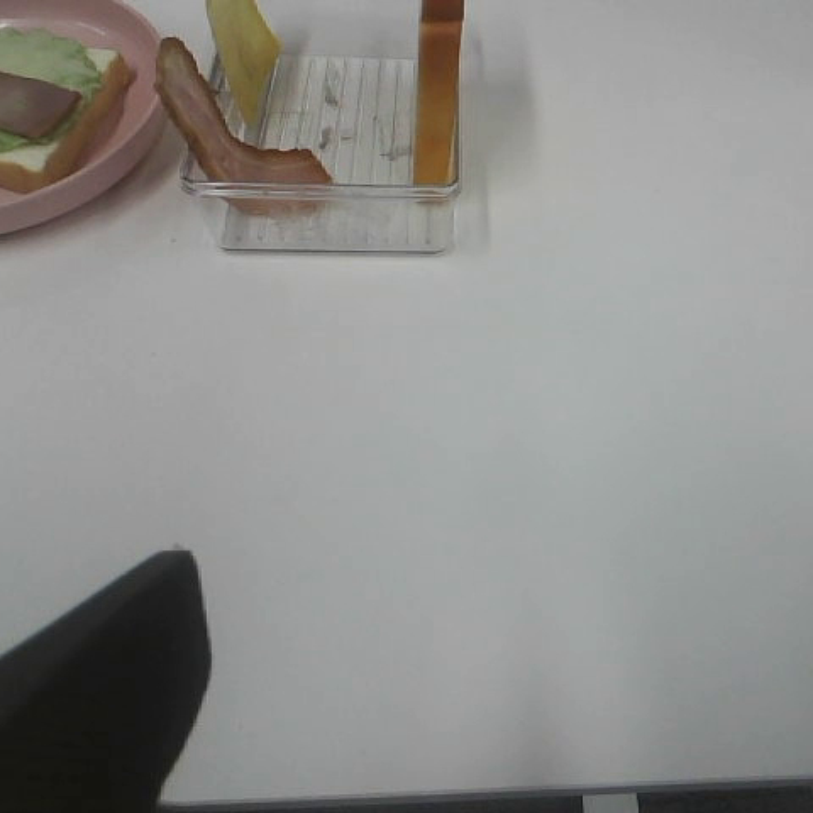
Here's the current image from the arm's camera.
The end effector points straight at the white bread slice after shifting 23.8 cm left and 1.6 cm up.
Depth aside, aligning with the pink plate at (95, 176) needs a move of 20.4 cm left and 1.2 cm up.
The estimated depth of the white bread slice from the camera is 43.3 cm.
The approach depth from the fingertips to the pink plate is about 34.2 cm.
